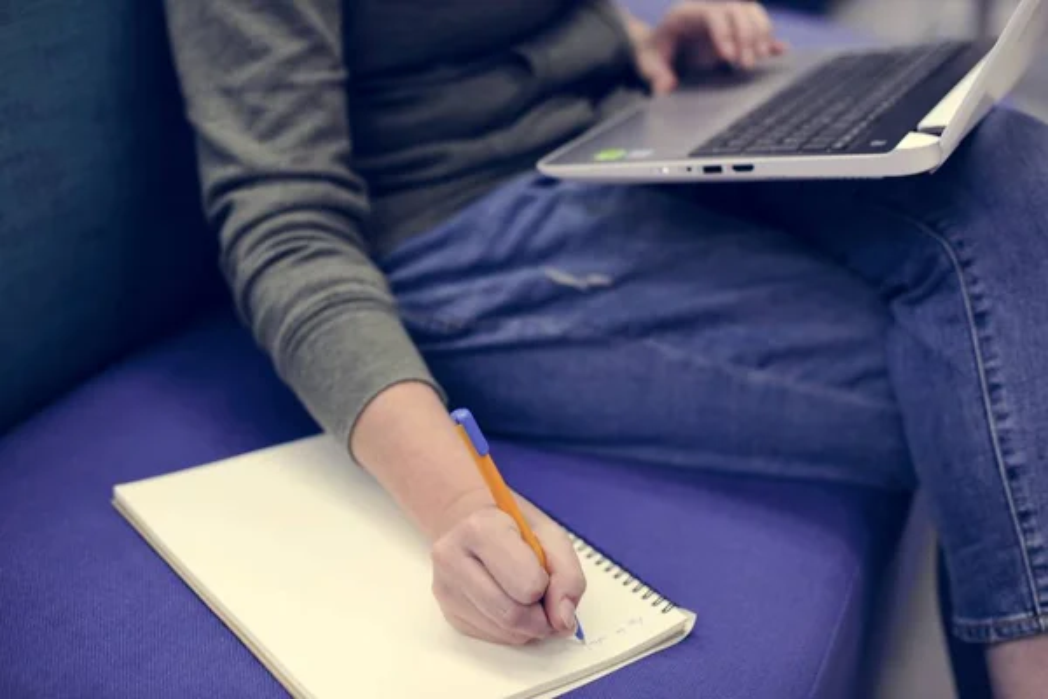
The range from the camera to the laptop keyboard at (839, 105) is 113.6 centimeters.
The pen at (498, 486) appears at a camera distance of 92.8 centimeters.
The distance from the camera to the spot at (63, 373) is 118.8 centimeters.
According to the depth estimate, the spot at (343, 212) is 111.4 centimeters from the camera.
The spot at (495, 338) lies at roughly 114.5 centimeters from the camera.
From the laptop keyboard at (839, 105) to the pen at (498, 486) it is 39.3 centimeters.
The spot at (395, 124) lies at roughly 118.7 centimeters from the camera.
